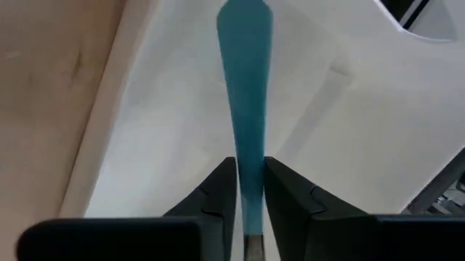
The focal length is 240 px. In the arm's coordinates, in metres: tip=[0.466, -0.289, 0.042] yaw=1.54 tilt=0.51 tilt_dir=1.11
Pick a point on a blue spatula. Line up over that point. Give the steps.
Blue spatula: pixel (245, 80)
Where the gripper would land: (217, 126)
Error right in the image ≈ -0.009 m, after correcting for the viewing angle (in raw pixels, the point is right of the landing spot)
Error up in the image ≈ 0.047 m
Image right, in the arm's axes = (cos(yaw), sin(yaw)) = (cos(1.54), sin(1.54)) = (0.031, 1.000)
Image up, in the arm's axes = (-sin(yaw), cos(yaw)) = (-1.000, 0.031)
Move = error right * image right + error up * image up = -0.009 * (0.031, 1.000) + 0.047 * (-1.000, 0.031) = (-0.047, -0.008) m
Target = tip + move = (0.466, -0.289) + (-0.047, -0.008) = (0.419, -0.297) m
Length of the move = sqrt((-0.047)^2 + (-0.008)^2) = 0.048 m
Lined up before moving (within 0.02 m)? 0.048 >= 0.02, so no
